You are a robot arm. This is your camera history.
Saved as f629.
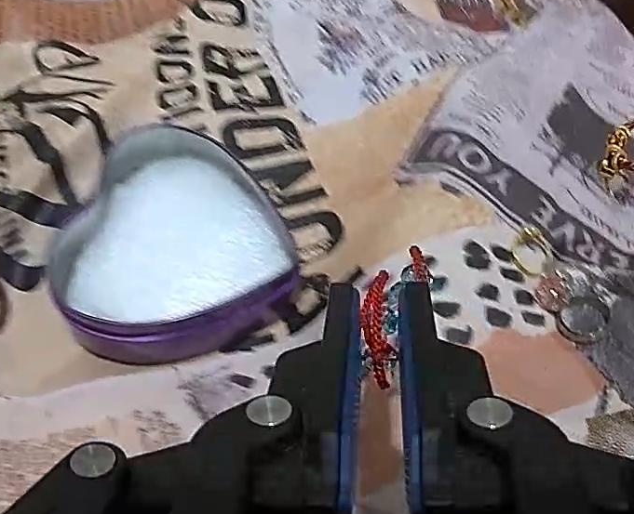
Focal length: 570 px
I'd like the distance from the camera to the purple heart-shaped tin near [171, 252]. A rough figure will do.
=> 23 cm from the camera.
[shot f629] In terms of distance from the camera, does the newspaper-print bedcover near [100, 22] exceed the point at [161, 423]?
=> Yes
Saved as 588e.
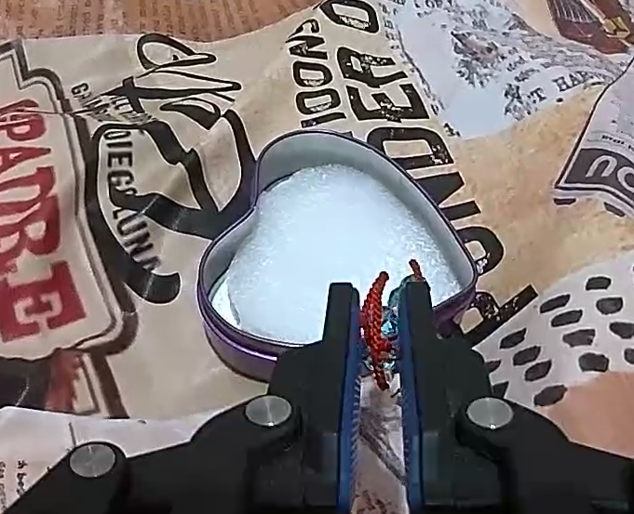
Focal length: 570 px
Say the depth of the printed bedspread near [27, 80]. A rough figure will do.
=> I'd say 37 cm.
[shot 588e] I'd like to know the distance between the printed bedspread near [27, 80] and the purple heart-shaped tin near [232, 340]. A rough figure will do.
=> ~29 cm
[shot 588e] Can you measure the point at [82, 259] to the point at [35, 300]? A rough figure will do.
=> They're about 3 cm apart.
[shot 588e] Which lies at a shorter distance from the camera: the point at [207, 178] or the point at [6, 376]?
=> The point at [6, 376] sits closer.
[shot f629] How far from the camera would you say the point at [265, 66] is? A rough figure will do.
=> Around 32 cm.
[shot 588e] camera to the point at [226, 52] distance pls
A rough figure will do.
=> Estimated at 37 cm.
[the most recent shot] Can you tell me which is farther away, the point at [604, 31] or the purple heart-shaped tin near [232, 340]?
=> The point at [604, 31], by depth.
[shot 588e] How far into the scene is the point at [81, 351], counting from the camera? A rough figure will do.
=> 21 cm, roughly.
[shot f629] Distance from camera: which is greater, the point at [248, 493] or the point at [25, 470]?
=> The point at [25, 470].
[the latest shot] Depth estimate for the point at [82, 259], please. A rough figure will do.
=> Around 23 cm.
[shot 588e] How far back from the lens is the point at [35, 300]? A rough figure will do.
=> Roughly 21 cm from the viewpoint.
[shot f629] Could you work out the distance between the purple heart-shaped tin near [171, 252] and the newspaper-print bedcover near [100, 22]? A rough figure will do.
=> 30 cm
